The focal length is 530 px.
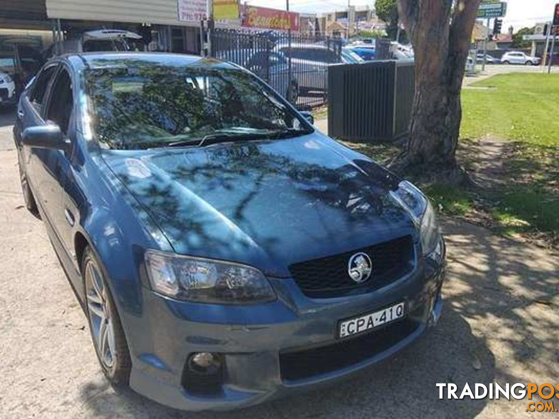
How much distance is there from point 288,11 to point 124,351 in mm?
40041

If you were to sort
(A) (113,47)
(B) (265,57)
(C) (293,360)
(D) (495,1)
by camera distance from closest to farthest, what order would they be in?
(C) (293,360) → (B) (265,57) → (A) (113,47) → (D) (495,1)

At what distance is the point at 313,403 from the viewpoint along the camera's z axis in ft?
8.71

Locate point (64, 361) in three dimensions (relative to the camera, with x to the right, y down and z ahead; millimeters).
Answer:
(-1237, 872, 3038)

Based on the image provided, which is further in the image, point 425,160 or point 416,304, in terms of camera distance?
point 425,160

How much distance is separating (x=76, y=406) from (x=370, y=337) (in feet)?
4.97

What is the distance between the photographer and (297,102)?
1557 centimetres

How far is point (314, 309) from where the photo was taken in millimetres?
2296

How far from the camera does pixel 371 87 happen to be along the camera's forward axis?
910 cm

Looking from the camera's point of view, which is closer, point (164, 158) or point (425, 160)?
point (164, 158)

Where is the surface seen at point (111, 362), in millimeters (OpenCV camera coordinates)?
(-853, 778, 2693)

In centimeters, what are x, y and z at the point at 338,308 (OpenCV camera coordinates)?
(26, 44, 234)

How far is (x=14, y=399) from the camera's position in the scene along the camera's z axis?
2.71 meters

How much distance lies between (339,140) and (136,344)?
779 centimetres

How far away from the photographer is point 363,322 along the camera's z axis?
2.43m

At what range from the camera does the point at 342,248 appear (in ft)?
8.05

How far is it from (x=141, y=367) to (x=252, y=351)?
55 centimetres

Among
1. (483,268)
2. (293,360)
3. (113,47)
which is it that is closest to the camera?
(293,360)

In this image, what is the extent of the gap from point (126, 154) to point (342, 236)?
1.42 m

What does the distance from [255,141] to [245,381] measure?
5.70ft

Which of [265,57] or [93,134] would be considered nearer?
[93,134]

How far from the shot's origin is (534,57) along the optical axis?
66.0 m

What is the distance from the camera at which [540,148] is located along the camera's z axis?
9060mm
